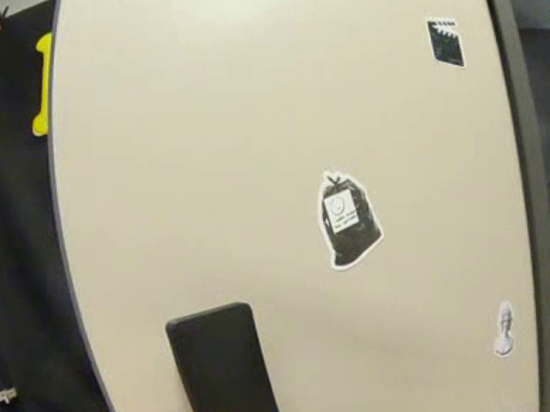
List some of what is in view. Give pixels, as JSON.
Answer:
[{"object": "dark handle", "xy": [224, 377]}, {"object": "door", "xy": [274, 241]}]

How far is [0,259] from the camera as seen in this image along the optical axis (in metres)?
0.938

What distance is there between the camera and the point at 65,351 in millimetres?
910

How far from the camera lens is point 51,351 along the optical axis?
3.002 feet

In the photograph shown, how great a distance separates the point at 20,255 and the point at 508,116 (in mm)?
995

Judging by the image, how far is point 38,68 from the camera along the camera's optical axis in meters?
0.956

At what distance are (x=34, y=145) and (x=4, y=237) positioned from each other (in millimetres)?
241

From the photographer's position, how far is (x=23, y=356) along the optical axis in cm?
92.0

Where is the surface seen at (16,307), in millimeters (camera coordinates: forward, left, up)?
(926, 613, -244)

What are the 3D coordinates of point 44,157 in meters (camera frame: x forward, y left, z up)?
(0.938, 0.519, 0.125)

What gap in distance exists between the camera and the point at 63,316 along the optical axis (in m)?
0.912

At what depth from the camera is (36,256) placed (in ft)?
3.046

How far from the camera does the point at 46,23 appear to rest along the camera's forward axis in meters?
0.962
